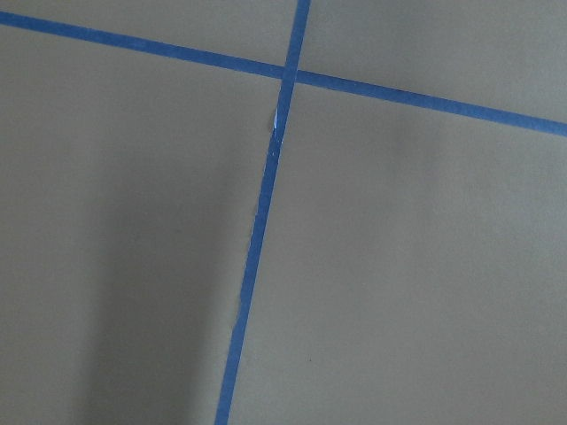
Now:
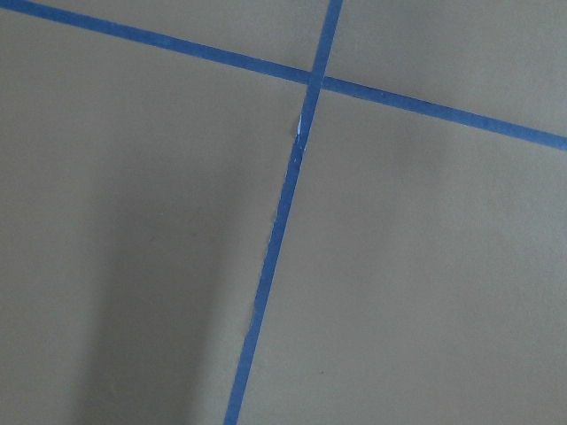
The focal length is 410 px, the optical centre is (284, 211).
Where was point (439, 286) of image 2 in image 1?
[421, 270]
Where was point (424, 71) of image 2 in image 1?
[396, 60]
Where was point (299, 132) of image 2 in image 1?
[275, 126]
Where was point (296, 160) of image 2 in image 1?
[274, 154]
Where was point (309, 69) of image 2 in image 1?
[282, 64]
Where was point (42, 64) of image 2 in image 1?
[21, 72]
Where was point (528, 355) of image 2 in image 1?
[513, 334]
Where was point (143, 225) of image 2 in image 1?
[128, 224]
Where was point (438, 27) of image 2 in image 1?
[407, 15]
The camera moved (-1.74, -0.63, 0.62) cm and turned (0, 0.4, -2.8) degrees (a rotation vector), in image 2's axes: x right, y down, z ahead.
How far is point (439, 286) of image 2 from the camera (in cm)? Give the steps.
Match in image 1: (421, 270)
Lens distortion: small
Corrected for the turn = (421, 270) rotated by (0, -0.4, 2.8) degrees = (415, 276)
Shift in x = 415 - 439 = -24 px
Pixels from centre = 415 - 284 = 131 px
Depth = (focal length * move right - pixels from centre * move ahead) / shift = (410 * (-1.74) - 131 * 0.62) / (-24) = (-713.4 - 81.22) / (-24) = -794.62 / (-24) = 33.1 cm
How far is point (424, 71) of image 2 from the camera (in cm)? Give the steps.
Match in image 1: (396, 60)
Lens distortion: small
Corrected for the turn = (396, 60) rotated by (0, -0.4, 2.8) degrees = (400, 66)
Shift in x = 400 - 424 = -24 px
Pixels from centre = 400 - 284 = 116 px
Depth = (focal length * move right - pixels from centre * move ahead) / shift = (410 * (-1.74) - 116 * 0.62) / (-24) = (-713.4 - 71.92) / (-24) = -785.32 / (-24) = 32.7 cm
